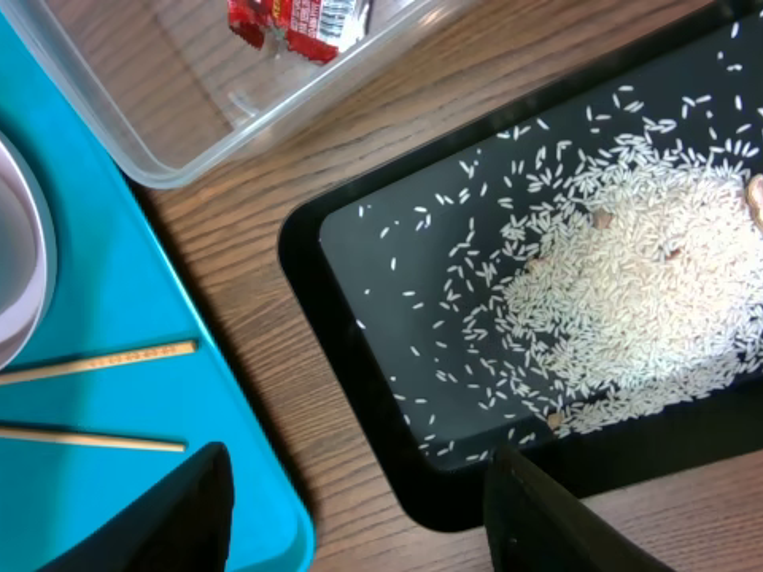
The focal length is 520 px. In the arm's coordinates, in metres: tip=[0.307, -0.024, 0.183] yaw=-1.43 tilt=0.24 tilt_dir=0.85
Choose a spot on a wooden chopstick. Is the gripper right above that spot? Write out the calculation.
Wooden chopstick: pixel (182, 348)
Spot straight below the gripper: (413, 262)
Gap right in the image ≈ -0.139 m
Gap up in the image ≈ -0.058 m
Image right, in the arm's axes = (cos(yaw), sin(yaw)) = (cos(-1.43), sin(-1.43)) = (0.140, -0.990)
Image up, in the arm's axes = (-sin(yaw), cos(yaw)) = (0.990, 0.140)
Move = gap right × image right + gap up × image up = -0.139 × (0.140, -0.990) + (-0.058) × (0.990, 0.140) = (-0.077, 0.129) m
Goal = tip + move = (0.307, -0.024) + (-0.077, 0.129) = (0.230, 0.105) m
Distance to move = √((-0.077)² + 0.129²) = 0.150 m
Lined up (within 0.02 m)? 0.150 ≥ 0.02, so no
